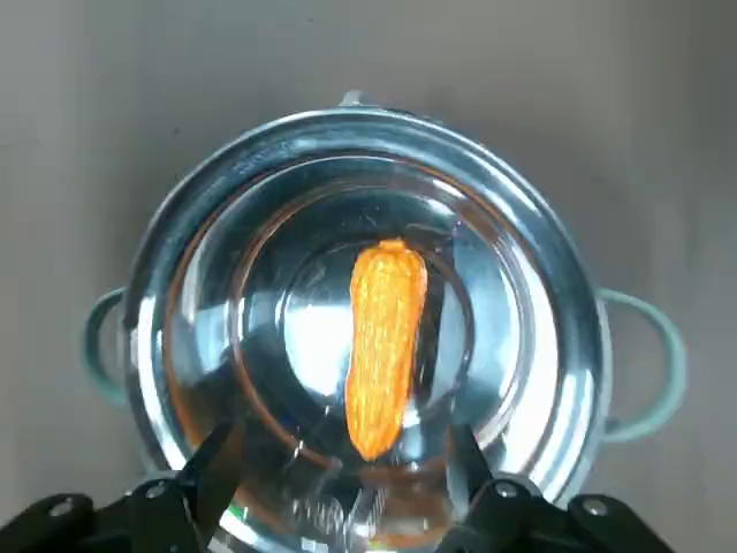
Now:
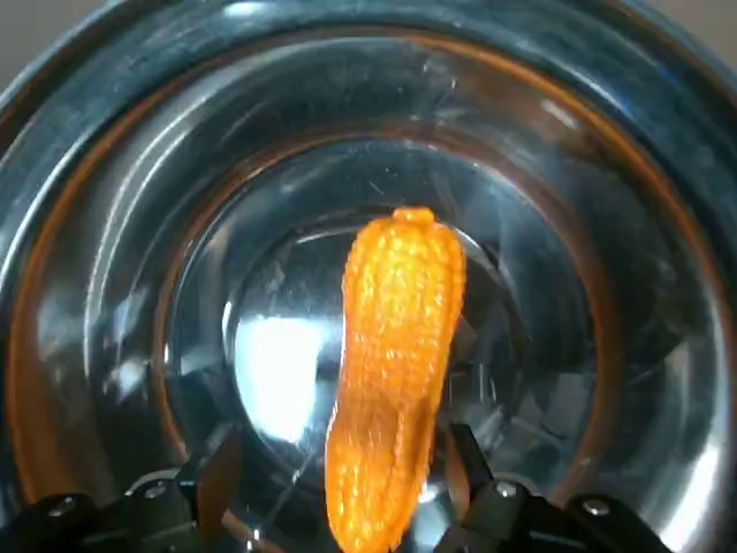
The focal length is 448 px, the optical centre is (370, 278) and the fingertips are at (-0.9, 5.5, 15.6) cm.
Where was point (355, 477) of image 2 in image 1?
[363, 406]
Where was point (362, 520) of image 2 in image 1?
[368, 430]
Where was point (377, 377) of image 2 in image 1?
[372, 347]
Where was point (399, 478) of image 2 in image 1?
[388, 404]
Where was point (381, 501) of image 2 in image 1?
[379, 418]
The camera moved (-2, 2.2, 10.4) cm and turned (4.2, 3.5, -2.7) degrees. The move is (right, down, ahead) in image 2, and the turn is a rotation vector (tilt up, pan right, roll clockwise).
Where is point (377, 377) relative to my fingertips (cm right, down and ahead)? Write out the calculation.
Match in image 1: (372, 347)
Lens distortion: small
Corrected for the turn = (372, 347) rotated by (-4.2, -3.5, 2.7) degrees = (340, 381)
Shift in x = 340 - 377 = -37 px
Pixels from centre = 340 - 370 = -30 px
Depth = (focal length · move right - pixels from centre · move ahead) / shift = (448 · (-2) - (-30) · 10.4) / (-37) = (-896 - (-312)) / (-37) = -584 / (-37) = 15.8 cm
Right of the camera = (x - centre x) · depth / focal length = (377 - 370) · 15.8 / 448 = 0.2 cm
Down from the camera = (y - centre y) · depth / focal length = (377 - 278) · 15.8 / 448 = 3.5 cm
Offset = (right, down, depth) - fingertips = (0.2, 3.5, 15.8) - (-0.9, 5.5, 15.6) = (1.1, -2.0, 0.2) cm
Would closing now pinch that exact spot? no
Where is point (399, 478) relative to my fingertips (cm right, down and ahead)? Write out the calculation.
Match in image 1: (388, 404)
Lens distortion: small
Corrected for the turn = (388, 404) rotated by (-4.2, -3.5, 2.7) degrees = (354, 440)
Shift in x = 354 - 399 = -45 px
Pixels from centre = 354 - 370 = -16 px
Depth = (focal length · move right - pixels from centre · move ahead) / shift = (448 · (-2) - (-16) · 10.4) / (-45) = (-896 - (-166.4)) / (-45) = -729.6 / (-45) = 16.2 cm
Right of the camera = (x - centre x) · depth / focal length = (399 - 370) · 16.2 / 448 = 1.0 cm
Down from the camera = (y - centre y) · depth / focal length = (478 - 278) · 16.2 / 448 = 7.2 cm
Offset = (right, down, depth) - fingertips = (1.0, 7.2, 16.2) - (-0.9, 5.5, 15.6) = (1.9, 1.7, 0.6) cm
Would closing now pinch that exact spot? no
